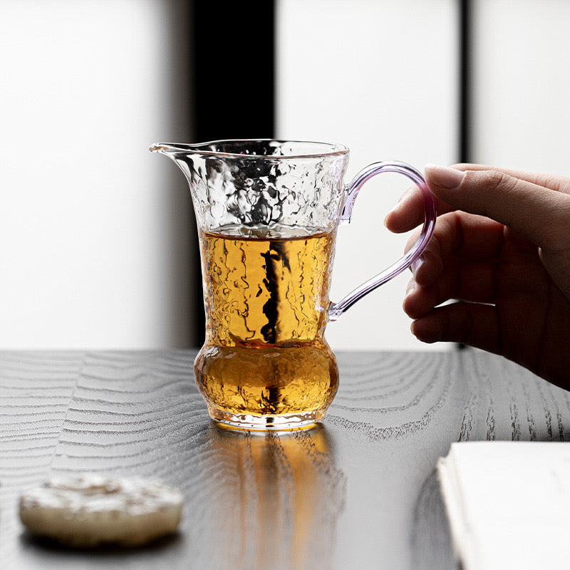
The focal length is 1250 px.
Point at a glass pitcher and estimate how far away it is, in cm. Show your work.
Position in the image: (274, 272)
Edge pixels: (263, 428), (283, 142)
Size in pixels = √((283 - 263)² + (428 - 142)²) = 287 px
Real size ≈ 11.5 cm
Depth = focal length · real size / size in pixels = 1250 · 11.5 / 287 = 50.1 cm
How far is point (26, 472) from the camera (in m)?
0.463
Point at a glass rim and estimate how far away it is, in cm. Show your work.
Position in the image: (243, 155)
Edge pixels: (149, 148), (348, 149)
Size in pixels = √((348 - 149)² + (149 - 148)²) = 199 px
Real size ≈ 8.1 cm
Depth = focal length · real size / size in pixels = 1250 · 8.1 / 199 = 50.9 cm
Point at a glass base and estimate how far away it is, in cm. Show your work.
Position in the image: (266, 420)
Edge pixels: (211, 416), (322, 417)
Size in pixels = √((322 - 211)² + (417 - 416)²) = 111 px
Real size ≈ 4.6 cm
Depth = focal length · real size / size in pixels = 1250 · 4.6 / 111 = 51.8 cm
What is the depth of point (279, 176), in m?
0.489
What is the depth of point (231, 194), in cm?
49.5
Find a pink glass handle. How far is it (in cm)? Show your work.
Position in the image: (410, 254)
Edge pixels: (335, 320), (407, 164)
Size in pixels = √((407 - 335)² + (320 - 164)²) = 172 px
Real size ≈ 7.1 cm
Depth = focal length · real size / size in pixels = 1250 · 7.1 / 172 = 51.6 cm
